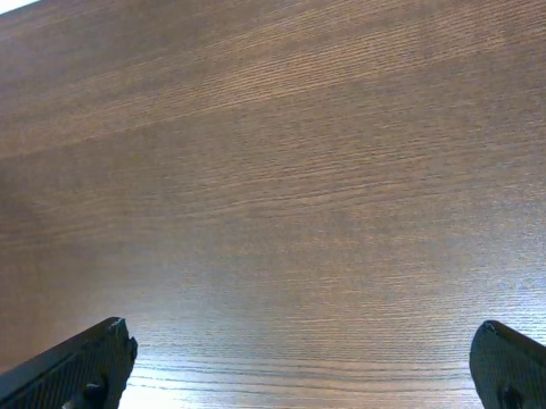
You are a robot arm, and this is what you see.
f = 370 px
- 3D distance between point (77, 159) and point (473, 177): 38.7 centimetres.
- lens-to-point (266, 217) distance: 34.2 centimetres.
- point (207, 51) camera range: 34.6 centimetres.
